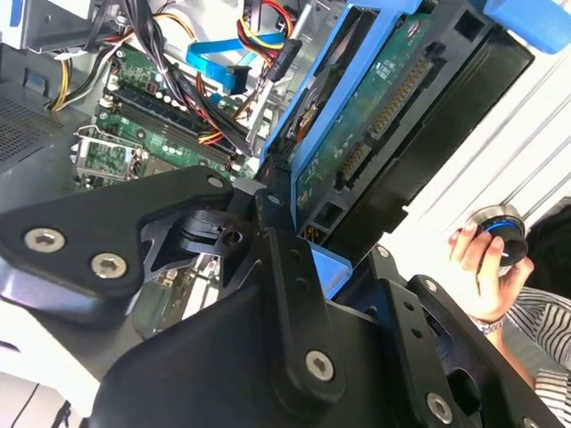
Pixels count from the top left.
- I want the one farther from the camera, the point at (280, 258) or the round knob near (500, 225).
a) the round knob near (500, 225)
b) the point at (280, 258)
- a) the round knob near (500, 225)
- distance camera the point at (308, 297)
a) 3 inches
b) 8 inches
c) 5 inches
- a) 3 inches
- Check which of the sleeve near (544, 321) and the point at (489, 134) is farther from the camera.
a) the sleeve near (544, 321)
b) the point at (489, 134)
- a) the sleeve near (544, 321)
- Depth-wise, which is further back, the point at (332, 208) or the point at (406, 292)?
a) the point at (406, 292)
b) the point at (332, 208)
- b) the point at (332, 208)
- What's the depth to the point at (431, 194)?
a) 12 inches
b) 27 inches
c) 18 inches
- c) 18 inches
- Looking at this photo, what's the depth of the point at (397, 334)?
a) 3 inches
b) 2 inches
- a) 3 inches
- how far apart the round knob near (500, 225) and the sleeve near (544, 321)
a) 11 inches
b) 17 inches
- b) 17 inches
